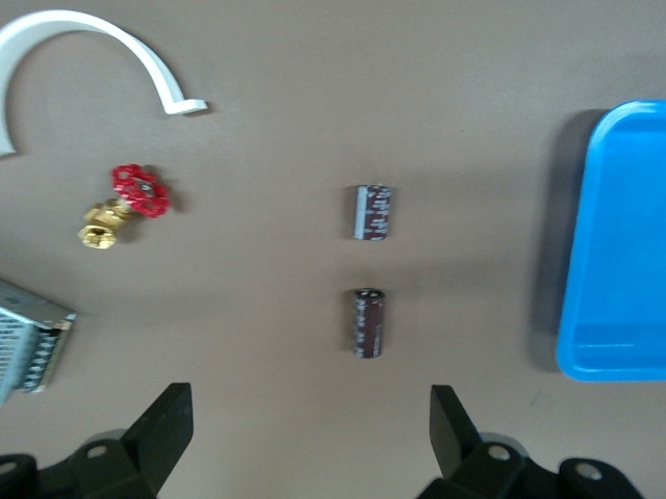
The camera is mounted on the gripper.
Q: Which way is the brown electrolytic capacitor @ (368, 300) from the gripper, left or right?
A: Right, that's it.
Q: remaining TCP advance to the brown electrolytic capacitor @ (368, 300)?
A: Roughly 8.2 inches.
